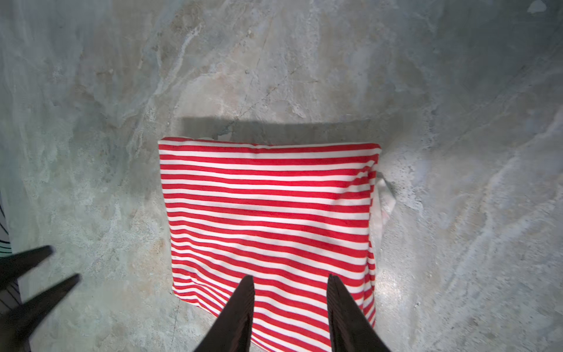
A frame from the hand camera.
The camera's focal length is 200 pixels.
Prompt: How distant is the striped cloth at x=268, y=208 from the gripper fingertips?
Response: about 3.3 inches

